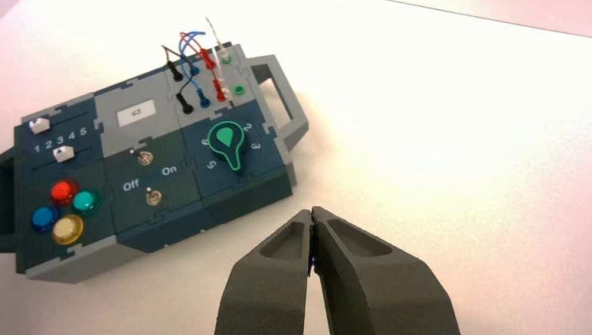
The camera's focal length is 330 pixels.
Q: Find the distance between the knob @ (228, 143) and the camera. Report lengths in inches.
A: 14.0 in
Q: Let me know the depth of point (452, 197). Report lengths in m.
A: 0.421 m
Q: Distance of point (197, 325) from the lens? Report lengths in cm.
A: 38.2 cm
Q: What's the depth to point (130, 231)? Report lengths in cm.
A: 34.8 cm
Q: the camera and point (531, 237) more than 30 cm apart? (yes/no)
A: yes
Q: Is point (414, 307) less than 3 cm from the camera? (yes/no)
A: no
